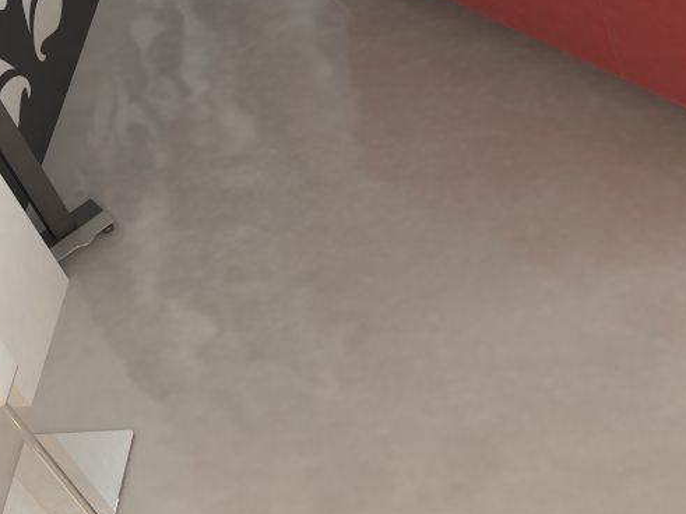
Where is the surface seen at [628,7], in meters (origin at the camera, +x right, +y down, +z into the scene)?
(0.66, -0.58, 2.86)

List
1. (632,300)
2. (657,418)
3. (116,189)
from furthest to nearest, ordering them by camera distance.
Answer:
(116,189)
(632,300)
(657,418)

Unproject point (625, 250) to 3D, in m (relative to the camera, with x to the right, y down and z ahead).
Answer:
(0.69, -0.02, 3.00)

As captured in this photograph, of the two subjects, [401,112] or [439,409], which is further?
[401,112]

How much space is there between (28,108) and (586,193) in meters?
1.63

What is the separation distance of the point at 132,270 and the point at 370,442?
0.91 m

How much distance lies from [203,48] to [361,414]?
1521mm

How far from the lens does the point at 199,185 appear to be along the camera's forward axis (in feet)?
11.5

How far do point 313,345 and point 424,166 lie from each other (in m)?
0.63

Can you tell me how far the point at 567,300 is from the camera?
9.67 ft

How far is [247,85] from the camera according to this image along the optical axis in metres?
3.74

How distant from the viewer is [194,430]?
296 centimetres

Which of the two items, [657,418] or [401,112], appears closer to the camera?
[657,418]

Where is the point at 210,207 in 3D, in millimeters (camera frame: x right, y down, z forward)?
(-361, -135, 3444)

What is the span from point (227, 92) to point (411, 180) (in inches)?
28.7

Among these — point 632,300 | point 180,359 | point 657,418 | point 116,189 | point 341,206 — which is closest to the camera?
point 657,418

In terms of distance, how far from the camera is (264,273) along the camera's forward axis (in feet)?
10.6

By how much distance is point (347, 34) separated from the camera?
380 centimetres

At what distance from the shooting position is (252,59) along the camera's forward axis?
12.5ft

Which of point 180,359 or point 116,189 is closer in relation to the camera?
point 180,359

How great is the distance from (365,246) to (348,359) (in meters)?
0.36

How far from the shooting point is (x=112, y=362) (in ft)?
10.4

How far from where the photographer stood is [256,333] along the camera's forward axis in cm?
311
